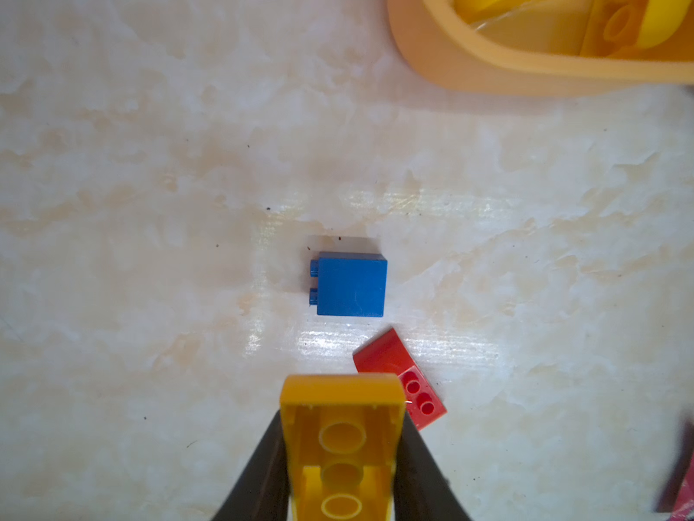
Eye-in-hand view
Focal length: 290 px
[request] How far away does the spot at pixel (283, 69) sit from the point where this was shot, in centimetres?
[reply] Relative to the camera, the spot at pixel (283, 69) sits at a depth of 15 centimetres.
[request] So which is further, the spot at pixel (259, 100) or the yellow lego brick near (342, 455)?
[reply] Measured from the camera, the farther of the spot at pixel (259, 100) and the yellow lego brick near (342, 455) is the spot at pixel (259, 100).
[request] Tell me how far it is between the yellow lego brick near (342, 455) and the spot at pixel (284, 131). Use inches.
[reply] distance from the yellow lego brick near (342, 455) to the spot at pixel (284, 131) is roughly 6 inches
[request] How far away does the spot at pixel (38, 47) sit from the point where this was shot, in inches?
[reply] From where the picture was taken, the spot at pixel (38, 47) is about 6 inches away.
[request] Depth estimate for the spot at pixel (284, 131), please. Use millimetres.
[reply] The spot at pixel (284, 131) lies at roughly 158 millimetres from the camera.
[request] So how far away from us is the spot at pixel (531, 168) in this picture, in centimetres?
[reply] The range from the camera to the spot at pixel (531, 168) is 17 centimetres.
